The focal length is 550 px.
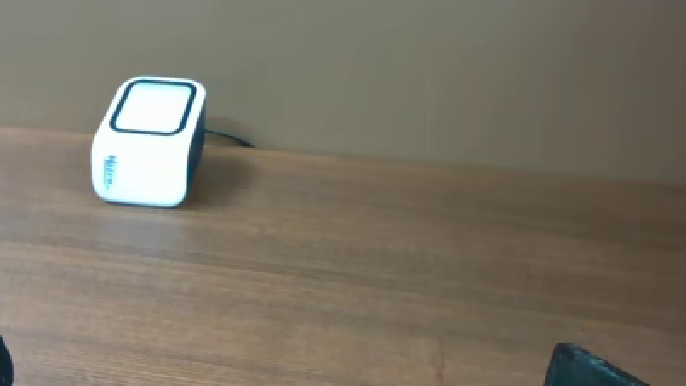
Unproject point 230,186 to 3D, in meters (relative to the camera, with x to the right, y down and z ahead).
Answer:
(-0.113, -0.007, 0.544)

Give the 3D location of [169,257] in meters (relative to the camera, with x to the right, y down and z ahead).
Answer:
(-0.139, 0.052, 0.430)

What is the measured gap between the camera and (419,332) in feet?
1.273

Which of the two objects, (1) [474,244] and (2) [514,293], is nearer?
(2) [514,293]

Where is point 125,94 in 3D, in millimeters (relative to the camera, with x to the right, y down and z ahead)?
(-216, -98, 522)

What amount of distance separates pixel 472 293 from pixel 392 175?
0.198 meters

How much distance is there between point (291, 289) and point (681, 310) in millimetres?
291

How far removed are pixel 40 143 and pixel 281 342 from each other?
40.8cm

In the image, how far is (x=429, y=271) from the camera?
17.83 inches

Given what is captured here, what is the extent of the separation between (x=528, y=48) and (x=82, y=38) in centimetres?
47.7

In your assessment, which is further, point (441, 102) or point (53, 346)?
point (441, 102)

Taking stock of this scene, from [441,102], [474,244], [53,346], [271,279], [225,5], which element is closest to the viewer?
[53,346]

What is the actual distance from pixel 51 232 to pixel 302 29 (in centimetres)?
31.6

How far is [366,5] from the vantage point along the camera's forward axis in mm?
560

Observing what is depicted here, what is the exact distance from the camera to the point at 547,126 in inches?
24.43

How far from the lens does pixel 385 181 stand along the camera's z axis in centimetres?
58.9

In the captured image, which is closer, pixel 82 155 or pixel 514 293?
pixel 514 293

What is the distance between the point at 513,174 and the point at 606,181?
0.103m

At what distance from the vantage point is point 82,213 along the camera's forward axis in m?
0.474

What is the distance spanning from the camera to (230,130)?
627mm

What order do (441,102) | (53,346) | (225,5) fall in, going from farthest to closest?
1. (441,102)
2. (225,5)
3. (53,346)

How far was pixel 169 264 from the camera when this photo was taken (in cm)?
42.3

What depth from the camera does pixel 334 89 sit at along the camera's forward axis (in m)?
0.603
